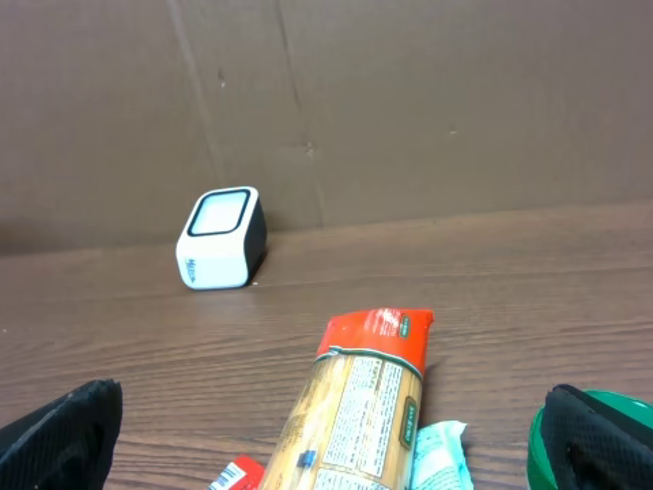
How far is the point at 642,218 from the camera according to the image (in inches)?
19.68

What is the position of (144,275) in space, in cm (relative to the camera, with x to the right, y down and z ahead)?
(-25.3, 4.3, 61.8)

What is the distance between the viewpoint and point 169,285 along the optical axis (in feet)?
1.896

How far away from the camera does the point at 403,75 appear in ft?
1.769

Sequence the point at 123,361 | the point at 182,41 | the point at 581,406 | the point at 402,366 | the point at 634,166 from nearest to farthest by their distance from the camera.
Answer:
the point at 581,406
the point at 402,366
the point at 123,361
the point at 634,166
the point at 182,41

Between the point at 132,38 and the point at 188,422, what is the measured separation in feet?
1.658

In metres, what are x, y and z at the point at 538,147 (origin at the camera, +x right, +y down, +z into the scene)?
(0.264, -0.121, 0.544)

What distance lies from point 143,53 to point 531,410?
0.616 metres

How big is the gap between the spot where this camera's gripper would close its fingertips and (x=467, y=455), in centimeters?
22.6

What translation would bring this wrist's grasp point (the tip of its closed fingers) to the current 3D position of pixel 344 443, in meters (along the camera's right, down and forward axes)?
(0.009, 0.074, 0.146)

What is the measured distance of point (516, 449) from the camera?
275 mm

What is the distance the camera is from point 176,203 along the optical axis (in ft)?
2.297

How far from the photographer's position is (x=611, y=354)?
12.93 inches

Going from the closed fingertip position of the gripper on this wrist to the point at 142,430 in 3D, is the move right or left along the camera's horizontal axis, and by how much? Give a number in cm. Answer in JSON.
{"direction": "left", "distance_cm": 14.8}

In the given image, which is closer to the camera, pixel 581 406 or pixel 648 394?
pixel 581 406

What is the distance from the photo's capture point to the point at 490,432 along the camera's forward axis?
0.952 feet

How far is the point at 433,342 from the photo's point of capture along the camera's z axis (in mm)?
381

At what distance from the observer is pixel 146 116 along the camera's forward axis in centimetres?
64.2

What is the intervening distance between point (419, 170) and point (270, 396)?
0.363 meters

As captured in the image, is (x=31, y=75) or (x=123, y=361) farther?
(x=31, y=75)

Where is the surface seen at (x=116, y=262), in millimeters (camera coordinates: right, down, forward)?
(-325, 26, 687)

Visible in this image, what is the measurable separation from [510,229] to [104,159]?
607 mm

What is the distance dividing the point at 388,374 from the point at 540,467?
10.9cm

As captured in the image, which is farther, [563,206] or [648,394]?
[563,206]

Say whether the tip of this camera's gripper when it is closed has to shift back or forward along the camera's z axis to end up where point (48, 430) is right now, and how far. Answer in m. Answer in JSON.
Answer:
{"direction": "back", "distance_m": 0.021}

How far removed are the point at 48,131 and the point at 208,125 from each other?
10.97 inches

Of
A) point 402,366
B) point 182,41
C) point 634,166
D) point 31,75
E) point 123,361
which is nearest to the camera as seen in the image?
point 402,366
